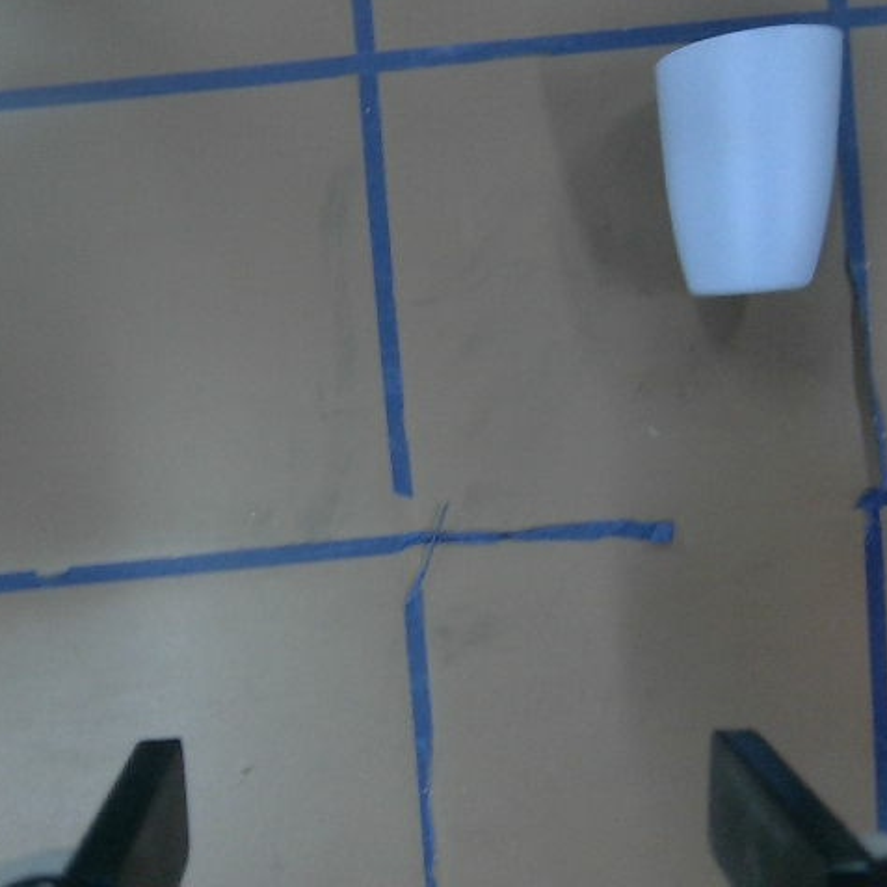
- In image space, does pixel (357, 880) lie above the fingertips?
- no
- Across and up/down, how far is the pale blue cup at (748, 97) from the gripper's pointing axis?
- 5.6 inches right and 7.1 inches up
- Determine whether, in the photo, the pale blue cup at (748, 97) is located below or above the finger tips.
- above
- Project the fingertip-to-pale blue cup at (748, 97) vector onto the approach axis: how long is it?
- approx. 8.8 inches
